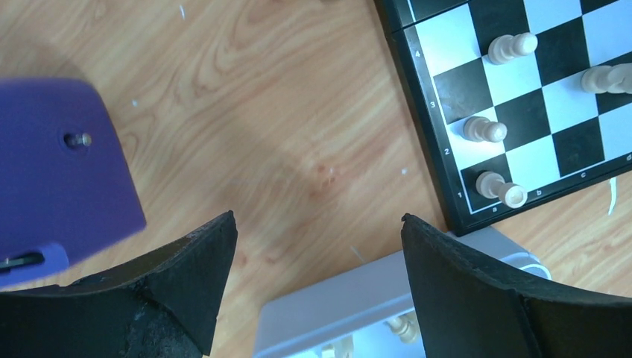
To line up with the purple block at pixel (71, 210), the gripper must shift left.
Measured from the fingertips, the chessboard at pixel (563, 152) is 6.9 inches away.
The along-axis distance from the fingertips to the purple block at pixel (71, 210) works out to 0.5 inches.
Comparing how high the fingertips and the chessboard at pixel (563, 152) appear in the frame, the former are lower.
